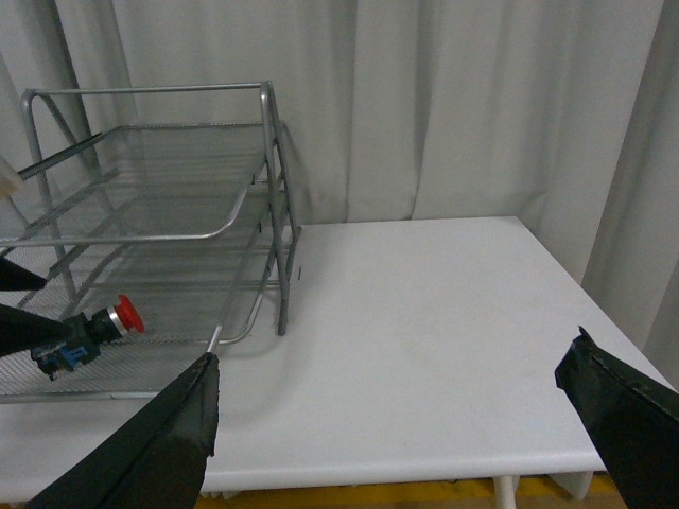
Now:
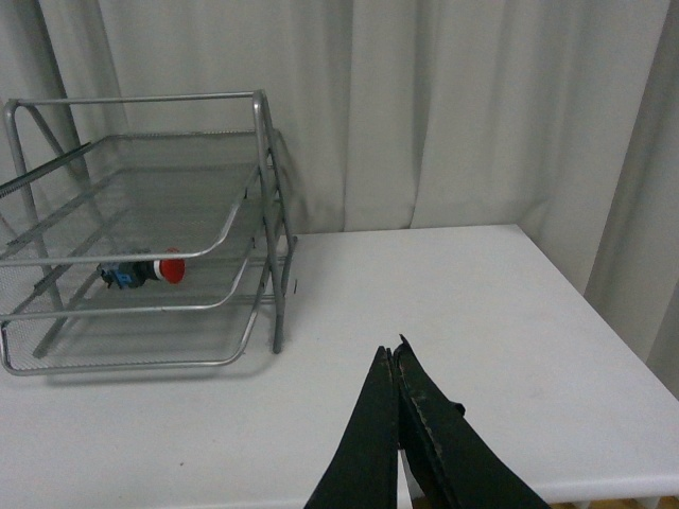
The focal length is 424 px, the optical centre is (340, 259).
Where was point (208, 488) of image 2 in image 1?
[217, 456]
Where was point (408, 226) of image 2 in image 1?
[410, 217]
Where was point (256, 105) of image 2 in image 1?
[263, 96]
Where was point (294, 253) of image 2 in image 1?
[298, 242]
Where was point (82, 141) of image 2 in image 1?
[93, 132]
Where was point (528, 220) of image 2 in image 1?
[527, 211]
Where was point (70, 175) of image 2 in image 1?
[83, 163]
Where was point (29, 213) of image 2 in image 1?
[44, 199]
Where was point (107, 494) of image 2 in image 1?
hidden
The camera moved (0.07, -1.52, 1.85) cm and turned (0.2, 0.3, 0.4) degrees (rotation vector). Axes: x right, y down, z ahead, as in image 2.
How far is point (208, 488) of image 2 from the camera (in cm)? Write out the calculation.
In image 1: (217, 456)
Lens distortion: small
With the camera's turn undone = (217, 456) rotated by (-0.2, -0.3, -0.4) degrees = (216, 459)
Disparity in y = 459 - 488 = -29 px
Pixels from centre = 459 - 259 = 200 px
Depth = (focal length * move down - pixels from centre * move ahead) / disparity = (424 * (-1.52) - 200 * 1.85) / (-29) = (-644.48 - 370) / (-29) = -1014.48 / (-29) = 35.0 cm
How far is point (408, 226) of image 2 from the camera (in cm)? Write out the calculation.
In image 1: (410, 217)
Lens distortion: small
With the camera's turn undone = (410, 217) rotated by (-0.2, -0.3, -0.4) degrees = (407, 218)
Disparity in y = 218 - 226 = -8 px, too small to triangulate
Estimated depth ~ 74.3 cm
